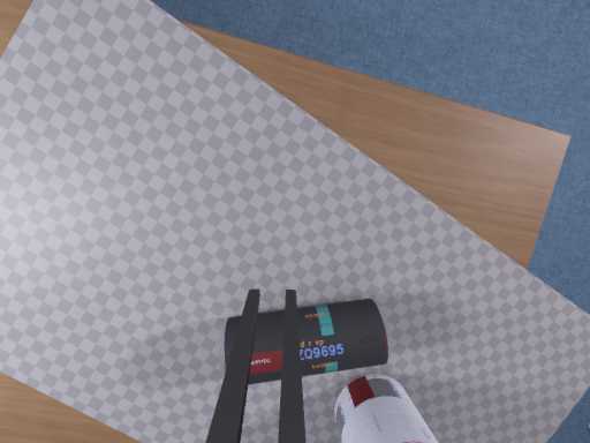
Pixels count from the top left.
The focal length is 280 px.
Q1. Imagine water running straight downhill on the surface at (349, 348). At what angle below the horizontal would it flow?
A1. Approximately 6°.

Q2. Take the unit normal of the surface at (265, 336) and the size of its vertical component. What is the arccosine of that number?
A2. Approximately 45°.

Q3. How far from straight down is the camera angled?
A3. Approximately 8°.

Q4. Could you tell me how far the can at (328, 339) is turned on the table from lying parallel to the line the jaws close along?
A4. Approximately 7°.

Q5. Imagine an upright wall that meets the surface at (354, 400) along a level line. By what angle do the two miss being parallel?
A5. Approximately 0°.

